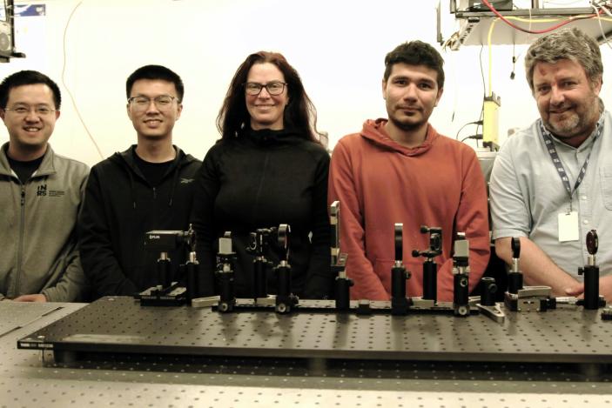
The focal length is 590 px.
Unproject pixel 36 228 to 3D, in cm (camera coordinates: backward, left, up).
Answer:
(-238, 110, -10)

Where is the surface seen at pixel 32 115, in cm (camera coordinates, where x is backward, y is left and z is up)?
(-244, 114, 37)

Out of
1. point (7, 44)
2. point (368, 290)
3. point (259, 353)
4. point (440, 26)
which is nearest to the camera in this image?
point (259, 353)

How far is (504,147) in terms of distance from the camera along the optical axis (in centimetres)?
220

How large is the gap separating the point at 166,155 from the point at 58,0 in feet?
8.53

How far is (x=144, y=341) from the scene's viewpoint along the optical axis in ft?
4.03

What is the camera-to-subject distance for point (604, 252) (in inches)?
78.1

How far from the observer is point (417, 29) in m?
4.05

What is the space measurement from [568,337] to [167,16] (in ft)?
12.4

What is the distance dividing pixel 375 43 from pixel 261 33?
817 millimetres

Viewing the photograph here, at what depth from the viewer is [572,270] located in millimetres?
2020

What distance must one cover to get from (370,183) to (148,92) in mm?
995

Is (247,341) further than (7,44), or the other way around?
(7,44)

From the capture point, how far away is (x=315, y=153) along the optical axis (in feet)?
7.18

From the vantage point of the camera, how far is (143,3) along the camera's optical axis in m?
4.29

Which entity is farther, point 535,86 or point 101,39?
point 101,39

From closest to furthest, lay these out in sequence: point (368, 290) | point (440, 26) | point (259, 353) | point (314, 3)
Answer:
point (259, 353) → point (368, 290) → point (440, 26) → point (314, 3)

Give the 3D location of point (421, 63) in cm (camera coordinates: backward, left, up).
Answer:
(-206, -41, 49)

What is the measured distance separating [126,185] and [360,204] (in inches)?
37.4

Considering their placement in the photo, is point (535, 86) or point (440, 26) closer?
point (535, 86)

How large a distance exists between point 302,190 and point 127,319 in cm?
88

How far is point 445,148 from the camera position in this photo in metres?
2.14

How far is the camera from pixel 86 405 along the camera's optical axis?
103 cm
